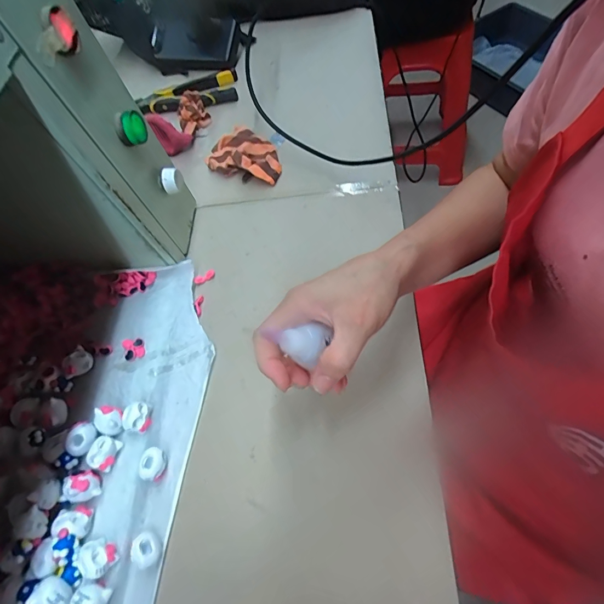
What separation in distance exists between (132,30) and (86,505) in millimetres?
833

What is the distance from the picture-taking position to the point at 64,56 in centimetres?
26.4

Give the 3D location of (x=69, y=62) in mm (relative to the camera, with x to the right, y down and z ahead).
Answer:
(-169, -174, 269)

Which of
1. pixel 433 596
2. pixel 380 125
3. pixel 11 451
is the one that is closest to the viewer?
pixel 433 596

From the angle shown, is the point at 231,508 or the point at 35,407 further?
the point at 35,407

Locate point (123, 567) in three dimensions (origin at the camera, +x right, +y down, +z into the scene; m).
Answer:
(-0.137, 0.203, 0.283)

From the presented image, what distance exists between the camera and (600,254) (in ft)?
0.647

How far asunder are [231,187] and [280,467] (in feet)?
1.125

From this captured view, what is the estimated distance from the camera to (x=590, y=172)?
203mm

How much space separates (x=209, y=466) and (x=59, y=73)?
12.62 inches

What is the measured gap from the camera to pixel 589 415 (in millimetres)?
216

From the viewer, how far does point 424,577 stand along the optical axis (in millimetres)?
262

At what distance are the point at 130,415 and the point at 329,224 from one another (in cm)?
29.1

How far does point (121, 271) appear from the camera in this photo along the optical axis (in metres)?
0.400

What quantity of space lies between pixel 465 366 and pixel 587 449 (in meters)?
0.094

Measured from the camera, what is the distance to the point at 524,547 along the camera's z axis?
32.8cm

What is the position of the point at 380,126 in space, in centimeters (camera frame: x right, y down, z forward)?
(14.8, -33.1, 70.1)

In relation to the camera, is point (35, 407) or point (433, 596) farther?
point (35, 407)

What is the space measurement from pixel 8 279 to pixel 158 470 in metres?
0.266

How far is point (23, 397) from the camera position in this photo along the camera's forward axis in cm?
35.2

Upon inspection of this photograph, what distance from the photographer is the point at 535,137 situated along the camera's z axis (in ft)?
0.942

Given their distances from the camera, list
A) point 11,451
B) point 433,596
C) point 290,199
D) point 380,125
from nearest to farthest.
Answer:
point 433,596 < point 11,451 < point 290,199 < point 380,125
